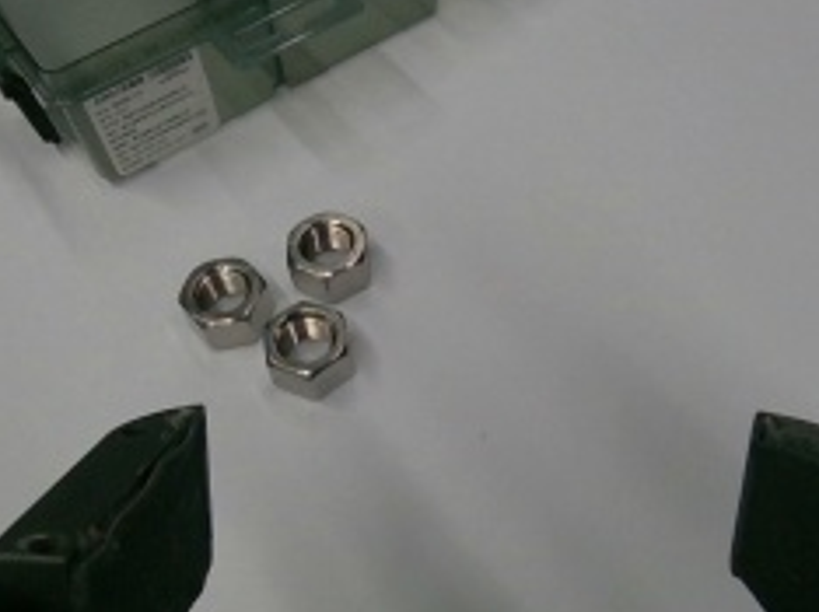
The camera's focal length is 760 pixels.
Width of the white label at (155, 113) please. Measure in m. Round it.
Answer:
about 0.03m
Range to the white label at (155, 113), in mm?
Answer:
about 221mm
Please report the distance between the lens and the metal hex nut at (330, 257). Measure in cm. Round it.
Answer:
about 22cm
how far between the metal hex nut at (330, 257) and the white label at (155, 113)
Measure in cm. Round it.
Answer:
about 7cm
